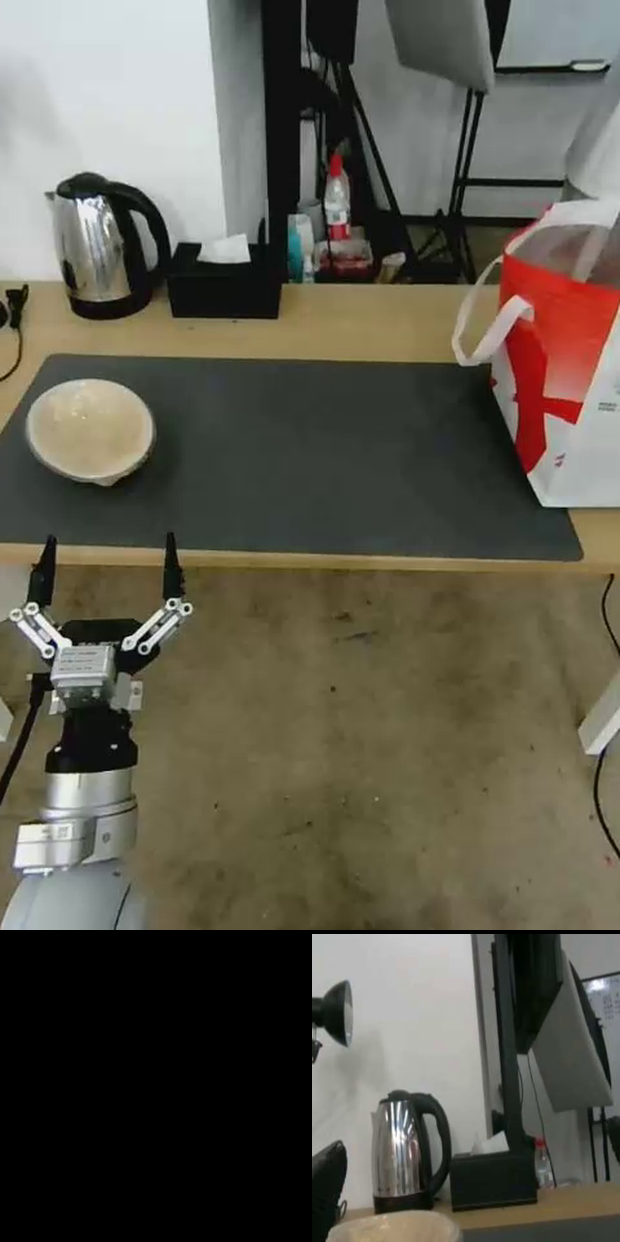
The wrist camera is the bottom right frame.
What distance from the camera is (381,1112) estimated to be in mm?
780

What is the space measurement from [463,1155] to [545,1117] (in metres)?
2.326

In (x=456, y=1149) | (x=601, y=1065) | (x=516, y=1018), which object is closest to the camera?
(x=456, y=1149)

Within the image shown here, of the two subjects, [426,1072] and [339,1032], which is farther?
[426,1072]

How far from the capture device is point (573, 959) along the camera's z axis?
108.58 inches

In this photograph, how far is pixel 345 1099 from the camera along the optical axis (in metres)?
0.929

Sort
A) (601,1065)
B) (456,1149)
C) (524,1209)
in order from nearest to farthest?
(524,1209) < (456,1149) < (601,1065)

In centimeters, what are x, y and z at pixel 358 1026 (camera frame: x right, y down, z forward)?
(-32.1, -13.8, 93.5)

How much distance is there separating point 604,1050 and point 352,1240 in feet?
5.831

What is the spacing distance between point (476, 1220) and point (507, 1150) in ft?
0.577

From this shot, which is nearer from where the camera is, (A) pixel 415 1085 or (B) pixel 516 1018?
(A) pixel 415 1085

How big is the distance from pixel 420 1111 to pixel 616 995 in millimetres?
2316

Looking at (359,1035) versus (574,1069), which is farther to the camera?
(574,1069)

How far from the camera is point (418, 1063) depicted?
0.912 meters

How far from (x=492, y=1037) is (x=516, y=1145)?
183.6 centimetres

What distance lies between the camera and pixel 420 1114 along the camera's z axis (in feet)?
2.636

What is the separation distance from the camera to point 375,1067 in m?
0.924

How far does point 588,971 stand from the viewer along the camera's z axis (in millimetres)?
2731

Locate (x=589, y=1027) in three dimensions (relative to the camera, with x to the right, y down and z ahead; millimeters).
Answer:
(668, -244, 1763)

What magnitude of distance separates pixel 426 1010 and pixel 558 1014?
1099mm

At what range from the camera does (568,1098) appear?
6.696 feet

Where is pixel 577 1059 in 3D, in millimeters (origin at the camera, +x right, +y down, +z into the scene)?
(631, -120, 1829)

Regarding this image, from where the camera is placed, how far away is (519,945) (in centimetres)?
104.8
